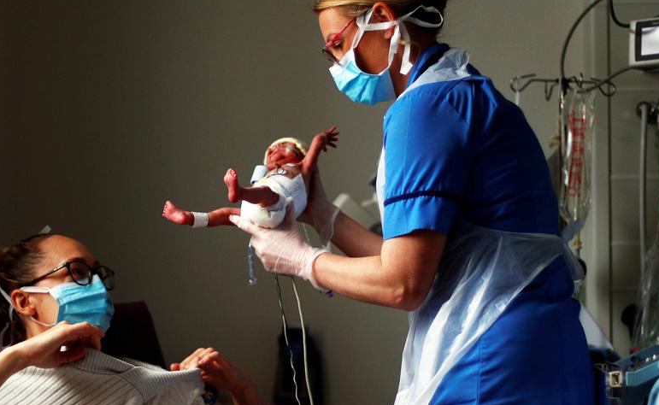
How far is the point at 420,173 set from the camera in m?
1.48

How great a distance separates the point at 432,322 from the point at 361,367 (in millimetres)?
1414

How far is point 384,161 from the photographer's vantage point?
1607 mm

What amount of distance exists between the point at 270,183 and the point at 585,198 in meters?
1.16

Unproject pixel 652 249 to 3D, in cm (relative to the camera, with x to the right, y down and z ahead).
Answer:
(80, 12, 226)

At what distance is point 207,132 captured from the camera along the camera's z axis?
2.98 m

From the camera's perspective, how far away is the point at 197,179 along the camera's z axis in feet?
9.75

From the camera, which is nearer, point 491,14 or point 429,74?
point 429,74

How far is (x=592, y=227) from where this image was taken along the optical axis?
282 centimetres

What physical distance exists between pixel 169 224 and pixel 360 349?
2.44 ft

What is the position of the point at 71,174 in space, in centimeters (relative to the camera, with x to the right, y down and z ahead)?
(-83, -9, 295)

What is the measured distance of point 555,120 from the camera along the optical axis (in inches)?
115

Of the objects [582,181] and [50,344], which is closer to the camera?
[50,344]

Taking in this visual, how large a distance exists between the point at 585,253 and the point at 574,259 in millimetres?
1128

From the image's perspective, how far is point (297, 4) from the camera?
2.99 metres

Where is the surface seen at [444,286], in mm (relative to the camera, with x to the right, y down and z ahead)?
(200, 146, 1583)

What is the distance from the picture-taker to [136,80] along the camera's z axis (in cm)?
298

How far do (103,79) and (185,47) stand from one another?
28cm

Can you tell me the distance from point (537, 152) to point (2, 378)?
3.18ft

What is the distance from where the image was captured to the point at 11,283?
5.70 feet

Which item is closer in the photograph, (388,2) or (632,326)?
(388,2)
